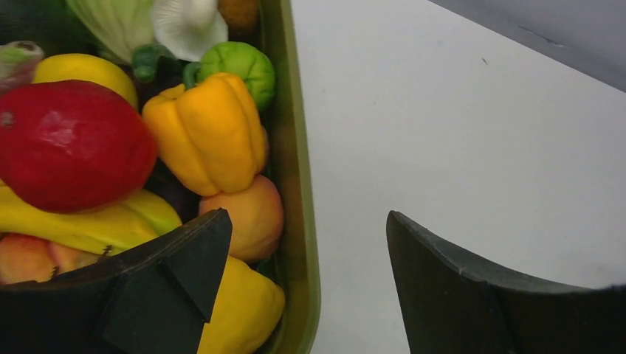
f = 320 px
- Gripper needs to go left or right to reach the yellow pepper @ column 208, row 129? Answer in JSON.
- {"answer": "left"}
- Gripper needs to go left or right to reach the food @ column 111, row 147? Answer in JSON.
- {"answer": "left"}
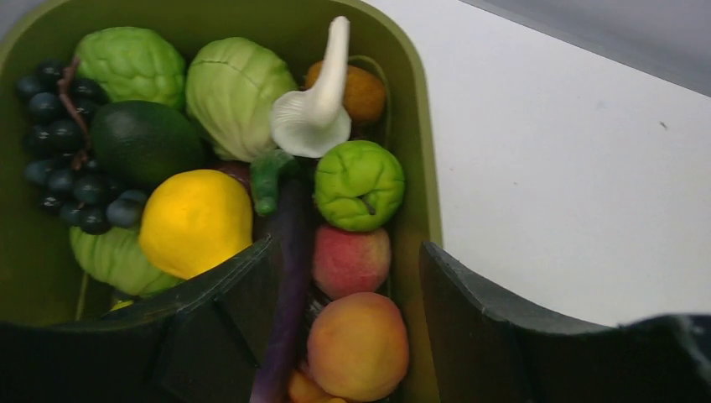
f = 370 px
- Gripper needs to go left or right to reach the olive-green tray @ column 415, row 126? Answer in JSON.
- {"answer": "right"}
